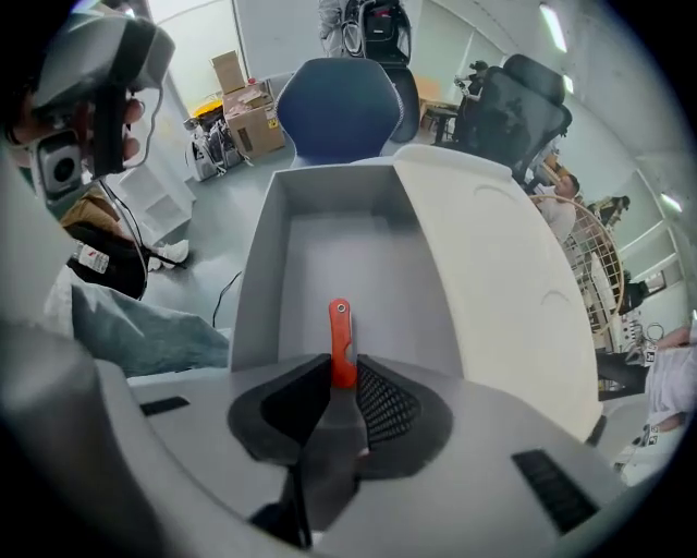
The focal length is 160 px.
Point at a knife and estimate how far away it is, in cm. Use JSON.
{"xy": [341, 339], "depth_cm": 11.0}
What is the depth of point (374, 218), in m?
0.16
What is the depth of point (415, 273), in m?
0.14
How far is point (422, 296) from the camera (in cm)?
13.1
